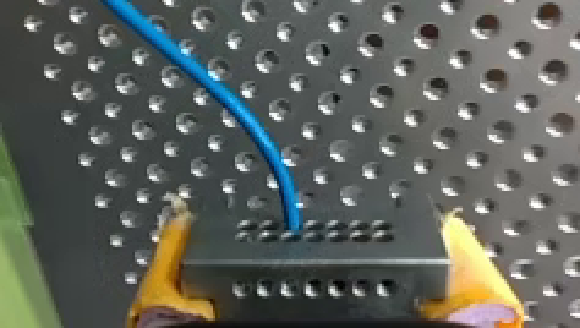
Operator: Which one's nearer, the spot at pixel <258, 157> or the grey connector at <314, 258>? Tell me briefly.
Robot: the grey connector at <314, 258>
Operator: Distance of the spot at pixel <189, 199> from the lens? Answer in a sentence.
Robot: It's 311 mm away.
Operator: Work out whether the spot at pixel <331, 280> or the spot at pixel <546, 20> is the more distant one. Answer in a sentence.
Robot: It's the spot at pixel <546, 20>.
